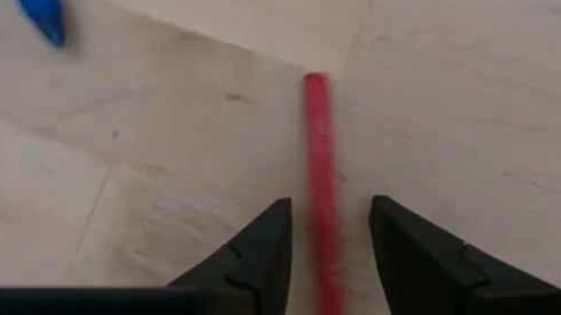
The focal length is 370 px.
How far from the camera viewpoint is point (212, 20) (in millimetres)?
115

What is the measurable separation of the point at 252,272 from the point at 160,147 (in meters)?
0.061

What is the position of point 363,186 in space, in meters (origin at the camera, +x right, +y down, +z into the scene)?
(0.025, 0.009, 0.110)

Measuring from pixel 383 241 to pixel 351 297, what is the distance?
2.5cm

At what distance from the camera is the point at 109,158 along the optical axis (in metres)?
0.110

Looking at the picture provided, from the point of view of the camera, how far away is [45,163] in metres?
0.109

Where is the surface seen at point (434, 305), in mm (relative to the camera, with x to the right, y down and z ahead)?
(29, 27, 67)

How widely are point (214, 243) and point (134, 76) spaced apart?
0.183ft

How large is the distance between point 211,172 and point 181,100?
0.078 ft

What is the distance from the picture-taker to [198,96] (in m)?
0.112

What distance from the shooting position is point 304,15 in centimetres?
11.5

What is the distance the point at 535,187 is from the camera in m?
0.110

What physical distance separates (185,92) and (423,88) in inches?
2.91

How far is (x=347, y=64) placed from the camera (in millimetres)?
114

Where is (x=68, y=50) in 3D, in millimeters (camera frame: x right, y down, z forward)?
(-65, -33, 113)

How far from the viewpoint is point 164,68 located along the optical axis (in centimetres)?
11.3

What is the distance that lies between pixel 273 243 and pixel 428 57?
0.262 ft

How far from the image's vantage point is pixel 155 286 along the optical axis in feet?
0.348
